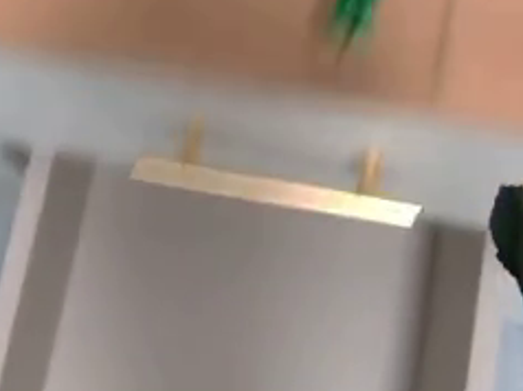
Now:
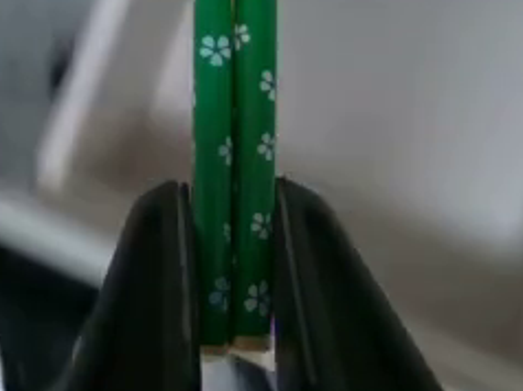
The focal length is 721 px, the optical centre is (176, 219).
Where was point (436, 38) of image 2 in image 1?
[257, 367]
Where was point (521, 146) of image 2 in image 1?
out of view
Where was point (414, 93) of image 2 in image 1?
out of view
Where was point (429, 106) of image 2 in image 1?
out of view
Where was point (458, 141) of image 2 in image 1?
out of view
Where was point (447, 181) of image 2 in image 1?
out of view
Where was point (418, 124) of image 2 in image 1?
out of view
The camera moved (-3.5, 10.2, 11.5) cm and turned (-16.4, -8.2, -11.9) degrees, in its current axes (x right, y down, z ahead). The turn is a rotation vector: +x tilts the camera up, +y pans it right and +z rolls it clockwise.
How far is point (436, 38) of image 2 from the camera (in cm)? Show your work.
Match in image 1: (257, 367)
Lens distortion: small
Corrected for the turn = (257, 367) rotated by (16.4, 8.2, 11.9) degrees = (350, 185)
Parallax in y = 185 − 38 = 147 px
Pixels from centre = 185 − 219 = -34 px
Depth = (focal length × move down − pixels from centre × move ahead) / parallax = (721 × 10.2 − (-34) × 11.5) / 147 = (7354.2 − (-391)) / 147 = 7745.2 / 147 = 52.7 cm
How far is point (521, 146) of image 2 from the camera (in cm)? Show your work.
Match in image 1: out of view, so can't triangulate
Depth ≈ 51.3 cm
